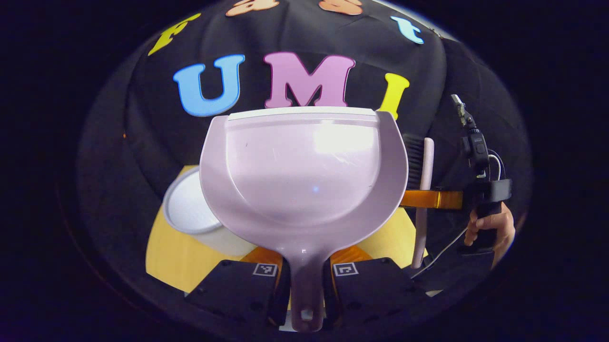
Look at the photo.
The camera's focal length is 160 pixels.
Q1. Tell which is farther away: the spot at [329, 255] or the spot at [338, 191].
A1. the spot at [338, 191]

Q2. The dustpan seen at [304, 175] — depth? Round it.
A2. about 0.14 meters

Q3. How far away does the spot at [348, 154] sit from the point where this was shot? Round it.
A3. about 0.14 meters

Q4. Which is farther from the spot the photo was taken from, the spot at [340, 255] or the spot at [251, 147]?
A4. the spot at [251, 147]

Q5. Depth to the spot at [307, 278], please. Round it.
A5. about 0.08 meters

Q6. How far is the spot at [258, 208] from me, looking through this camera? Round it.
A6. about 0.14 meters

